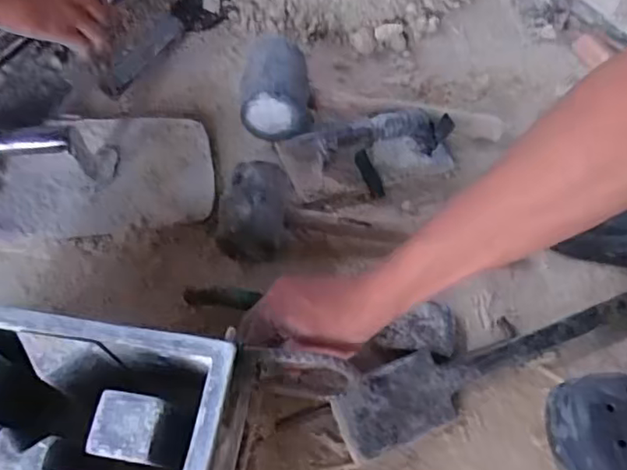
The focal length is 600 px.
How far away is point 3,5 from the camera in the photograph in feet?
1.73

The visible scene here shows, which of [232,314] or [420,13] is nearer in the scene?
[232,314]

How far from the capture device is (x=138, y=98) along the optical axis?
65.1 cm

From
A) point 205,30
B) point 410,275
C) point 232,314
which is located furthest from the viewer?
point 205,30

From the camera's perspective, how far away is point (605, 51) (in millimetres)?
710

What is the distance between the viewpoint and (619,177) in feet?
1.13

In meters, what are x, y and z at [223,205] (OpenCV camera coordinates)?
(-0.082, -0.027, 0.547)

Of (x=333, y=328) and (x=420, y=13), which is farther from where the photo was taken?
(x=420, y=13)

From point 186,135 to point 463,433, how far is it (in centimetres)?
39.6

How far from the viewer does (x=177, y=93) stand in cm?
65.4

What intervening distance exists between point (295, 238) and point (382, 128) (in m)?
0.14

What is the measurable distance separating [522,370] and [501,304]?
0.07 meters

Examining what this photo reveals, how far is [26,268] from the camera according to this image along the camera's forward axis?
22.42 inches

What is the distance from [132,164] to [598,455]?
0.49 meters

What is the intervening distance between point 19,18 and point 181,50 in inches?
7.44

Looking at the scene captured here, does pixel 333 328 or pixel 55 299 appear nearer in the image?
pixel 333 328

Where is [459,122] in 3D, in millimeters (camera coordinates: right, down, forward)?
(166, -128, 676)

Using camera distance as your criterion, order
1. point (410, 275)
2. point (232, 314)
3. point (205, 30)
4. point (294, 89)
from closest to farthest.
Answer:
point (410, 275), point (232, 314), point (294, 89), point (205, 30)

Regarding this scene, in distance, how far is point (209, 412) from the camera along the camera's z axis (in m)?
0.37

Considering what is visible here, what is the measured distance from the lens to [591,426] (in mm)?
434

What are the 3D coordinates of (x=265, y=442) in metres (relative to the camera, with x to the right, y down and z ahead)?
(-0.038, 0.168, 0.486)

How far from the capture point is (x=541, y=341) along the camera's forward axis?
528 millimetres

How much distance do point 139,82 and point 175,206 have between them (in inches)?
6.47
